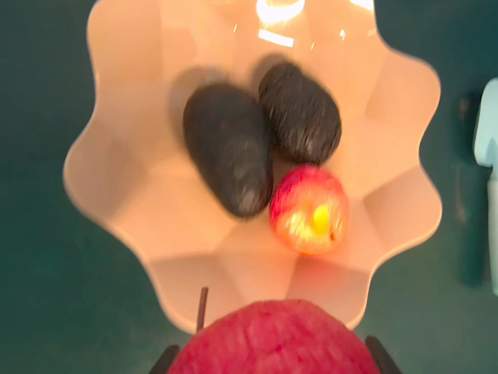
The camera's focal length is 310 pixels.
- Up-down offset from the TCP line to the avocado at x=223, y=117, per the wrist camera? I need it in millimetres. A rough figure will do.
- Jog 21 millimetres up.
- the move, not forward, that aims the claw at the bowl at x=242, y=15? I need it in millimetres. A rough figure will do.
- It needs 21 millimetres to the left and 72 millimetres up.
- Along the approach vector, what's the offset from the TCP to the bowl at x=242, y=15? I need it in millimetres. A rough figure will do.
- About 183 millimetres.
